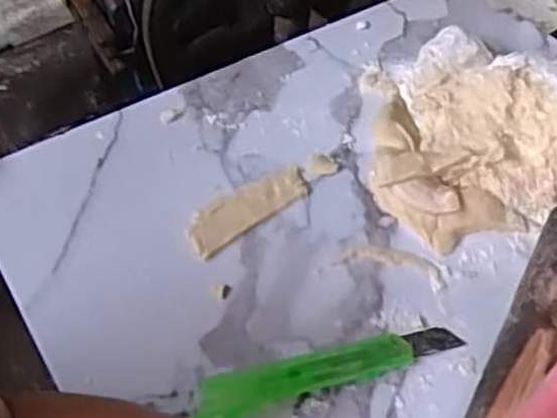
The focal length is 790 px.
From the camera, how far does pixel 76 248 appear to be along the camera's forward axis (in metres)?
0.543

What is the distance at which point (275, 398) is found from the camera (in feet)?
1.509

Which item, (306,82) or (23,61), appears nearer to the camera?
(306,82)

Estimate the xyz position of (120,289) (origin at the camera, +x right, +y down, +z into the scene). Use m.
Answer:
(-0.104, 0.053, 0.518)

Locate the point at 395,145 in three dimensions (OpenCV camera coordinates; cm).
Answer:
(8.5, -4.6, 58.2)

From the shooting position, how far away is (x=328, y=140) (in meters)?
0.603

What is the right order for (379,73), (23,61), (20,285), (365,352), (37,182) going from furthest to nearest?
(23,61) → (379,73) → (37,182) → (20,285) → (365,352)

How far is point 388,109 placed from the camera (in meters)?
0.609

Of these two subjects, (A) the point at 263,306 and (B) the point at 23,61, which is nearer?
(A) the point at 263,306

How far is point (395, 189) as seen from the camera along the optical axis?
55.6 centimetres

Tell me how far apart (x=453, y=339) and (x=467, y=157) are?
13.7 cm

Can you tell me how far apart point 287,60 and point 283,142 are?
0.310 feet

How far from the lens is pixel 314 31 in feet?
2.246

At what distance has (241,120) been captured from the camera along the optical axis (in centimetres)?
62.3

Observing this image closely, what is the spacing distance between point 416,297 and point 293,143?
0.160 metres

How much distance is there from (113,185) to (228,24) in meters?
0.219

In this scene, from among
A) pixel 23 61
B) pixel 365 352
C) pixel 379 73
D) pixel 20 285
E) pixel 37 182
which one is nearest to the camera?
pixel 365 352

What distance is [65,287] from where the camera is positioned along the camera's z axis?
1.725 ft

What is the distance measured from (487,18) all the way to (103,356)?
44.6 centimetres

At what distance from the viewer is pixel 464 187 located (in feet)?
1.842

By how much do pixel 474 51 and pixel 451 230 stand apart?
0.522 ft

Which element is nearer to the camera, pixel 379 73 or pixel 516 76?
pixel 516 76

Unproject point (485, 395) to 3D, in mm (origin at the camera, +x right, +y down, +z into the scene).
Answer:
(112, 101, 436)
